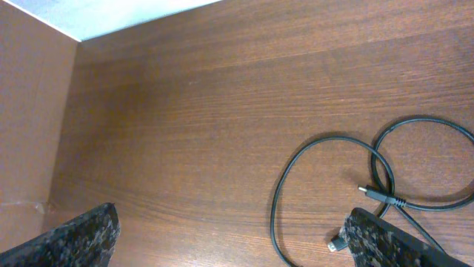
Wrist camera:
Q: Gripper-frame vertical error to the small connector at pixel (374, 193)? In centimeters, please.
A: down 12.4 cm
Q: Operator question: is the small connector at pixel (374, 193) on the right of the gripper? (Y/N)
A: Y
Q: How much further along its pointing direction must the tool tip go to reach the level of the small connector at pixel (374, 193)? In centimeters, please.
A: about 16.2 cm
